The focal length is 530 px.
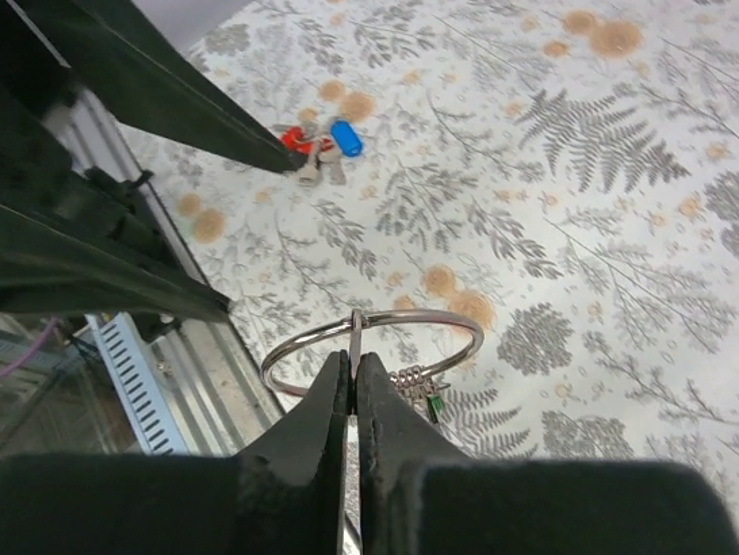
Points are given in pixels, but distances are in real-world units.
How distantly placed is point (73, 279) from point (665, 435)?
15.83 inches

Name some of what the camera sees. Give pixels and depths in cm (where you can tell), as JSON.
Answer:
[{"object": "keyring", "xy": [381, 328]}, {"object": "blue key", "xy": [345, 138], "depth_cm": 55.3}, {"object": "red key", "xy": [295, 140]}]

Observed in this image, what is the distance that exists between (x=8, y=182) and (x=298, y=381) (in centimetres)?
33.6

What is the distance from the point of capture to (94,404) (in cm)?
52.2

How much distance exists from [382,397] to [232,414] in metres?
0.406

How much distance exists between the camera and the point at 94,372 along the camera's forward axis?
21.09 inches

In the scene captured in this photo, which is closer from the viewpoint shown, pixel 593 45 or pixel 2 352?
pixel 593 45

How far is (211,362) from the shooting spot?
1.647 ft

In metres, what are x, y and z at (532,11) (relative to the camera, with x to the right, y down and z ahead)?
(0.171, -0.279, 0.565)

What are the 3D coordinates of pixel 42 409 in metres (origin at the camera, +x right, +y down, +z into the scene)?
(-0.339, 0.137, 0.533)

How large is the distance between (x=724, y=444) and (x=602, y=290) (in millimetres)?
140

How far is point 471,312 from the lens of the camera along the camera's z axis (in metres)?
0.459

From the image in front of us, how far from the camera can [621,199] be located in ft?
1.525

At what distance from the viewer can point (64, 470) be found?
33 mm

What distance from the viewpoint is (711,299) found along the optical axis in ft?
1.366

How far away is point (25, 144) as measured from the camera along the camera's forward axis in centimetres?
16.7

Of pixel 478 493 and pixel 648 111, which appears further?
pixel 648 111

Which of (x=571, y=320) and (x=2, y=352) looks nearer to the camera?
(x=571, y=320)
